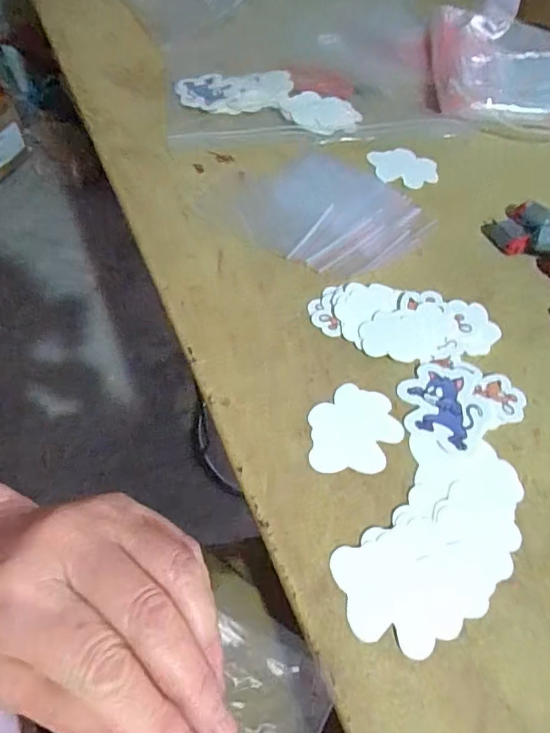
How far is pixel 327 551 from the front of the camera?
263mm

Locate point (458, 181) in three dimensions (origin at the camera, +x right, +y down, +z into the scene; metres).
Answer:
(0.166, -0.167, 0.450)

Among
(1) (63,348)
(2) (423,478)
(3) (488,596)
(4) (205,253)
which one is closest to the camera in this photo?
(3) (488,596)

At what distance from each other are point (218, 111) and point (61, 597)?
45.3cm

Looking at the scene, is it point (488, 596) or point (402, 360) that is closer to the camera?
point (488, 596)

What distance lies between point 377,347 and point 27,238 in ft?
5.143

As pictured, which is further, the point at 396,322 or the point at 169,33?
the point at 169,33

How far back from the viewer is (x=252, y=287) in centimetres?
37.3

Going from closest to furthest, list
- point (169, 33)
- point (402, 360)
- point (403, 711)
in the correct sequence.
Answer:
point (403, 711) < point (402, 360) < point (169, 33)

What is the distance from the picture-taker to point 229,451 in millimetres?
293

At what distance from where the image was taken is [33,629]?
0.164 metres

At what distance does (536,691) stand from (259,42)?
73.3 centimetres

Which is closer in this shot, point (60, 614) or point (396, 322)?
point (60, 614)

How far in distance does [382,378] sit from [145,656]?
0.212m

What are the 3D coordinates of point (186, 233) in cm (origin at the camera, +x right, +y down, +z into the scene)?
(-7.2, -10.8, 40.4)

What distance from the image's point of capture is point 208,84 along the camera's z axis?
49.5cm

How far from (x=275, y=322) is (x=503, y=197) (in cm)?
25.7

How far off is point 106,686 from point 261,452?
0.151 meters

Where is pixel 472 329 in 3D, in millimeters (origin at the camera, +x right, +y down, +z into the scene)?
(134, -25, 338)

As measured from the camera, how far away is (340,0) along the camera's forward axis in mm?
642

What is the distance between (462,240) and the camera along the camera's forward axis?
0.399 meters

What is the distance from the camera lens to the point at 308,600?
25.0 centimetres

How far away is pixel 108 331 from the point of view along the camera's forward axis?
1.305 metres
